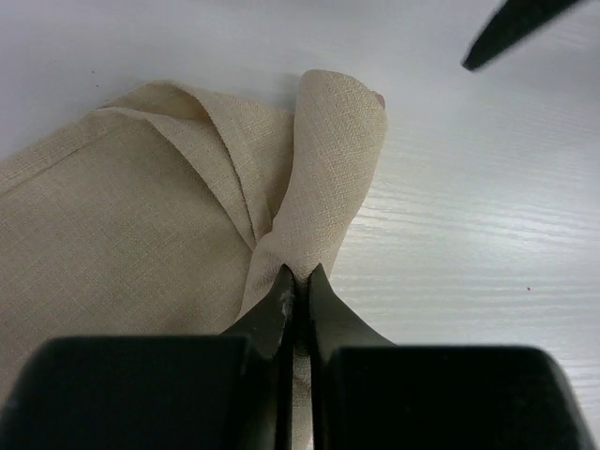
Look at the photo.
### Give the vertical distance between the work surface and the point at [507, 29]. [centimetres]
9.8 centimeters.

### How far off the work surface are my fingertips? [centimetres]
2.3 centimeters.

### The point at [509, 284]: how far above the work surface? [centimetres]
0.0 centimeters.

